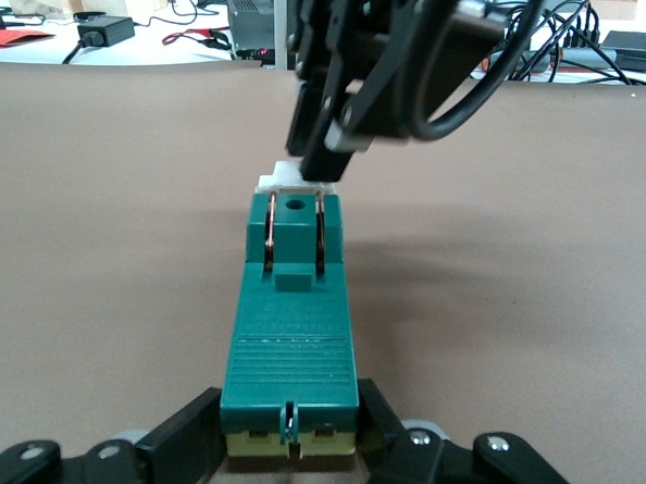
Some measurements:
Query: depth check: the spot at (x=533, y=273) vs the switch at (x=294, y=338), which is farther
(A) the switch at (x=294, y=338)
(B) the spot at (x=533, y=273)
Result: B
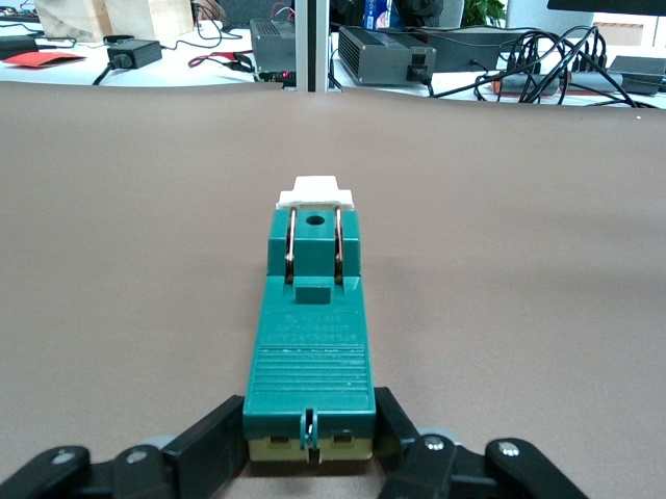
Query: depth check: the spot at (x=60, y=309) vs the spot at (x=319, y=440), which is farther
(A) the spot at (x=60, y=309)
(B) the spot at (x=319, y=440)
Result: A
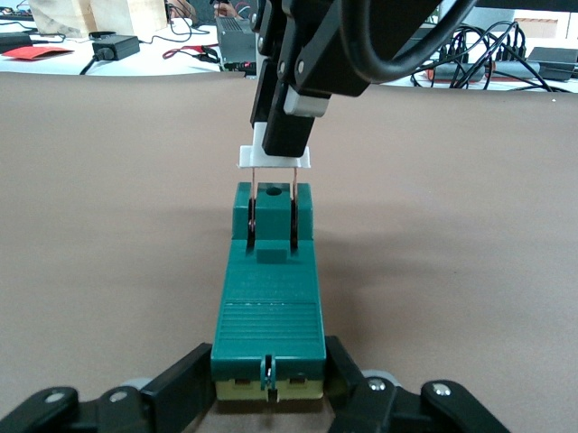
Query: depth check: the spot at (x=40, y=212) vs the block at (x=268, y=298), which is farther
(A) the block at (x=268, y=298)
(B) the spot at (x=40, y=212)
Result: B
